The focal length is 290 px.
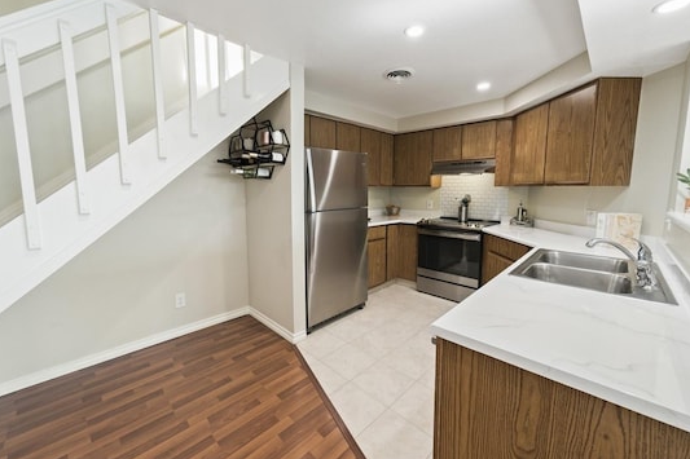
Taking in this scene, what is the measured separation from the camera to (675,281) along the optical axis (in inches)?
52.2

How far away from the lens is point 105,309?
2.25m

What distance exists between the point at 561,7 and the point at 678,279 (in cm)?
147

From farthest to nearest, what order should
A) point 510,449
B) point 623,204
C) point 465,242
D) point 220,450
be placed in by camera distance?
point 465,242 → point 623,204 → point 220,450 → point 510,449

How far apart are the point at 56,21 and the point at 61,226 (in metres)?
0.99

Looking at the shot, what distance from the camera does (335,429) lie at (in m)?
1.67

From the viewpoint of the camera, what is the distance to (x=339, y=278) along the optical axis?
9.47 ft

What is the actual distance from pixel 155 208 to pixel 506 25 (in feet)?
9.38

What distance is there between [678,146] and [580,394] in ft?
6.70

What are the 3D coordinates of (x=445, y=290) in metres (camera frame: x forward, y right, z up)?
(3.43, 1.18, -0.71)

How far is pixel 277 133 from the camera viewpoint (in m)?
2.25

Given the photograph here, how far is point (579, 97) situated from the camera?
2287mm

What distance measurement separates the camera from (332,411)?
180cm

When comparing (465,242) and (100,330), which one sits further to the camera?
(465,242)

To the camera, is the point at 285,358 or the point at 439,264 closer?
the point at 285,358

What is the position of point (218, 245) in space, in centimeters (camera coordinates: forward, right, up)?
(281, -125, -15)

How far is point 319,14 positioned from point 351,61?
0.64 metres

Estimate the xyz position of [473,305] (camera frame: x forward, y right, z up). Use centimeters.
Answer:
(111, 49, -29)

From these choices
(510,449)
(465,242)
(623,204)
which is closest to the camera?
(510,449)

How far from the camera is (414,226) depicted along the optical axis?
12.3 ft

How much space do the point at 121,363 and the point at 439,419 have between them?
2.43 m

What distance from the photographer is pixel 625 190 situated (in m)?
2.20

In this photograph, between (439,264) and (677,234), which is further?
(439,264)
